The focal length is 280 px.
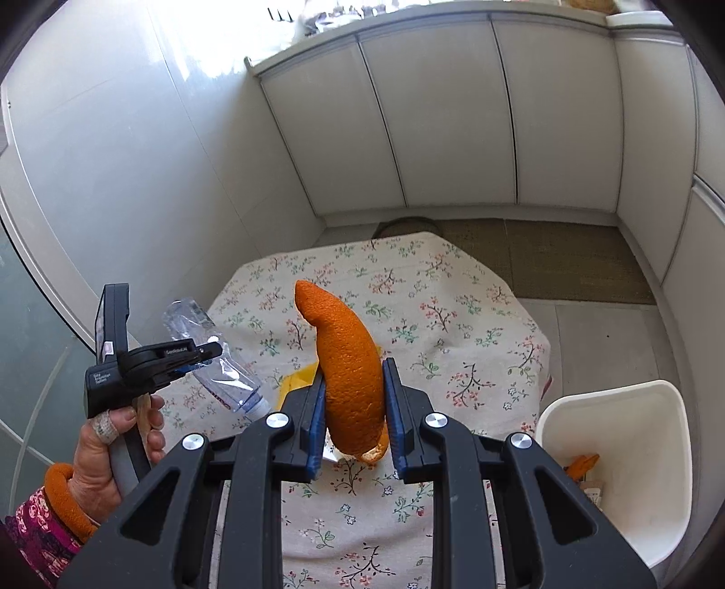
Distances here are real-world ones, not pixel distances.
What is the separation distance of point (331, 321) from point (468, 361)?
23.3 cm

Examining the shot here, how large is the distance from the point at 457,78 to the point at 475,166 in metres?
0.297

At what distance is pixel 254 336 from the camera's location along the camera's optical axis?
426mm

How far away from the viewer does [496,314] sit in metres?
0.376

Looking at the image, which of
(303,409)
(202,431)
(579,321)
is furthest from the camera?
(579,321)

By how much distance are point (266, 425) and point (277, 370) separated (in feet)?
1.029

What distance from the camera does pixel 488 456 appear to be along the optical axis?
0.215ft

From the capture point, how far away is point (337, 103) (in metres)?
0.749

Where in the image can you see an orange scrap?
(582,465)

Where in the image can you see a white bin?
(635, 453)

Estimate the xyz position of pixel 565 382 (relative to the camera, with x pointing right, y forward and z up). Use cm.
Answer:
(43.7, 45.1, -17.3)

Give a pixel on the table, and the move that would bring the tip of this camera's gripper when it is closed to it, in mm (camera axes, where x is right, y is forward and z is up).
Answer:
[453,326], offset (122, 213, 3)

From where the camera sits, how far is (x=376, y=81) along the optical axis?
655 millimetres

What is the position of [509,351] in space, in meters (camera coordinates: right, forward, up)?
(0.179, 0.292, -0.061)

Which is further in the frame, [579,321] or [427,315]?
[579,321]

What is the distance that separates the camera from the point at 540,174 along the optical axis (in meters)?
0.682

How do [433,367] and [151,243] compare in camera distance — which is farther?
[151,243]

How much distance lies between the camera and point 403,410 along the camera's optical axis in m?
0.083

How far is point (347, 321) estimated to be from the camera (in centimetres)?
11.5

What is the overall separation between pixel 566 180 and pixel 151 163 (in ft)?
3.923
